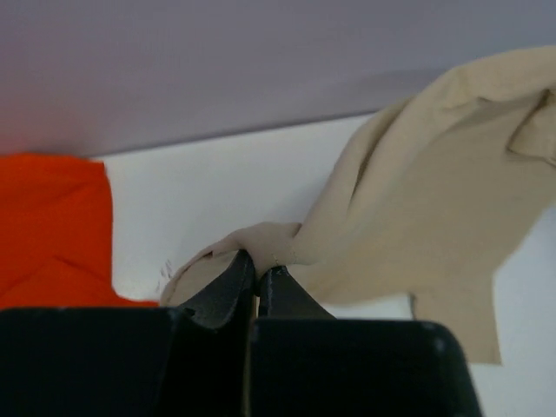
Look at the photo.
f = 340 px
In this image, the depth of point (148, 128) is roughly 43.8 centimeters.
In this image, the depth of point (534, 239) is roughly 69.6 centimeters.
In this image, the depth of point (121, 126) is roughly 41.3 centimeters.
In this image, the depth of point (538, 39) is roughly 58.8 centimeters.
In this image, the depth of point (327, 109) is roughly 56.7 centimeters.
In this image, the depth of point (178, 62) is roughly 33.5 centimeters.
